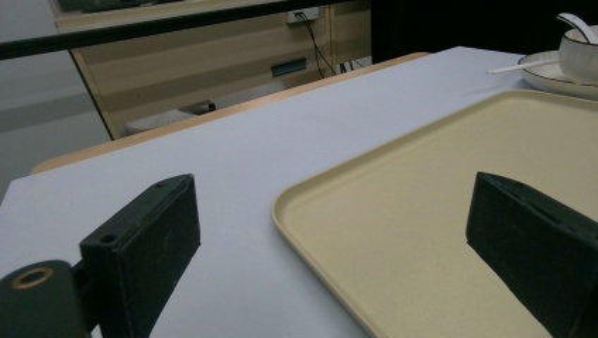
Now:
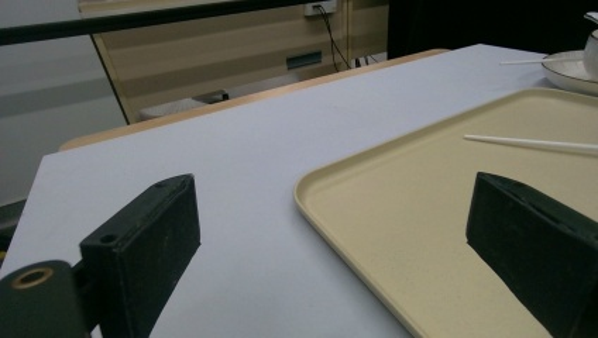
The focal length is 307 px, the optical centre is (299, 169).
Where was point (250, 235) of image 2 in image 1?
[227, 258]
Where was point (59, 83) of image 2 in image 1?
[38, 100]
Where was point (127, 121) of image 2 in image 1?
[111, 137]
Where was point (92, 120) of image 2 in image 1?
[74, 136]
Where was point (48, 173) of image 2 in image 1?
[16, 199]
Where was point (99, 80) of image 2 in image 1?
[79, 96]
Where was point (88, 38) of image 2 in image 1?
[66, 54]
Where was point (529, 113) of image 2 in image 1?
[510, 115]
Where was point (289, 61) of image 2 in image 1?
[274, 68]
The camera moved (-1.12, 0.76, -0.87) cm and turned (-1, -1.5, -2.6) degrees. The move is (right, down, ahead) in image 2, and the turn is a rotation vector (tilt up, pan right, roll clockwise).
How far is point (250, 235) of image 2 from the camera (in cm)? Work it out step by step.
Same point in image 1: (227, 258)
Lens distortion: small
With the camera's turn undone = (227, 258) rotated by (1, 1.5, 2.6) degrees = (232, 249)
Disparity in x = 232 - 250 = -18 px
Pixels from centre = 232 - 299 = -67 px
Depth = (focal length × move right - pixels from centre × move ahead) / disparity = (307 × (-1.12) - (-67) × (-0.87)) / (-18) = (-343.84 - 58.29) / (-18) = -402.13 / (-18) = 22.3 cm
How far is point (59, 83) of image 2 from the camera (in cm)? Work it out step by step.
Same point in image 1: (38, 100)
Lens distortion: small
With the camera's turn undone = (38, 100) rotated by (1, 1.5, 2.6) degrees = (54, 84)
Disparity in x = 54 - 59 = -5 px, too small to triangulate
Depth ≈ 108.3 cm
